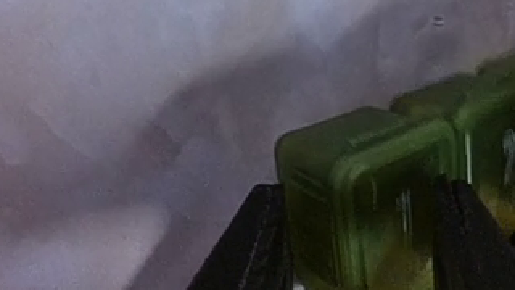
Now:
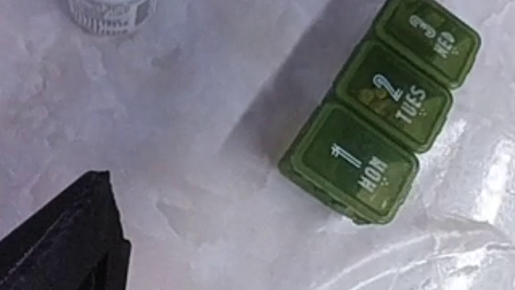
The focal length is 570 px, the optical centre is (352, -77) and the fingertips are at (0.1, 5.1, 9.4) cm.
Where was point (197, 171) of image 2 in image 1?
[56, 98]
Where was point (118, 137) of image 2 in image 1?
out of view
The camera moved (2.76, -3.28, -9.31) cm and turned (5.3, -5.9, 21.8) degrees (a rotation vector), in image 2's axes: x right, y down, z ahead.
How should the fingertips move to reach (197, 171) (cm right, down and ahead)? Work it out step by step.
In image 1: (56, 98)
Lens distortion: too large to triangulate
Depth ≈ 17.8 cm
Right of the camera ≈ -5.3 cm
Down from the camera ≈ 8.5 cm
Offset = (right, down, depth) - fingertips = (-5.3, 8.5, 17.8) - (0.1, 5.1, 9.4) = (-5.4, 3.4, 8.4) cm
Is that point where the fingertips would close? no
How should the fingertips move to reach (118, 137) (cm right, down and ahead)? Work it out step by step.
In image 1: out of view, so can't triangulate
Depth ≈ 17.3 cm
Right of the camera ≈ -8.0 cm
Down from the camera ≈ 7.3 cm
Offset = (right, down, depth) - fingertips = (-8.0, 7.3, 17.3) - (0.1, 5.1, 9.4) = (-8.1, 2.2, 7.9) cm
Is that point where the fingertips would close? no
